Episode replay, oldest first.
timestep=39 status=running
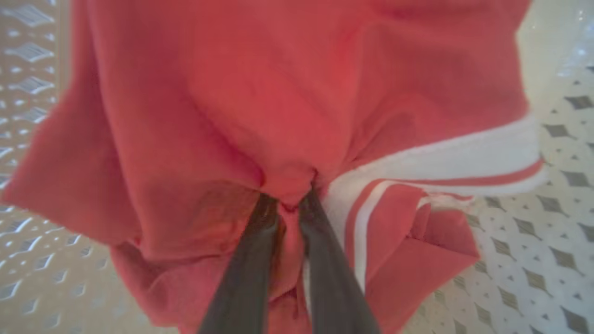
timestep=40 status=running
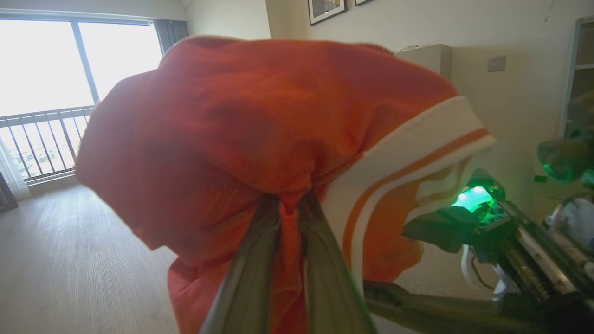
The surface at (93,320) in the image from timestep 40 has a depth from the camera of 763 mm.
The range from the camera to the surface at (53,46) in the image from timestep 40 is 2416 mm.
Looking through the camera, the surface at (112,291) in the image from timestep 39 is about 130 mm away.
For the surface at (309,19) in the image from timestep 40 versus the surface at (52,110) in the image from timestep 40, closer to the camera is the surface at (309,19) in the image from timestep 40.
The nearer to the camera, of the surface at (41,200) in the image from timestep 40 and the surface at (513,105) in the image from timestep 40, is the surface at (513,105) in the image from timestep 40.
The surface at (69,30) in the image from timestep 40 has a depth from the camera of 2482 mm.
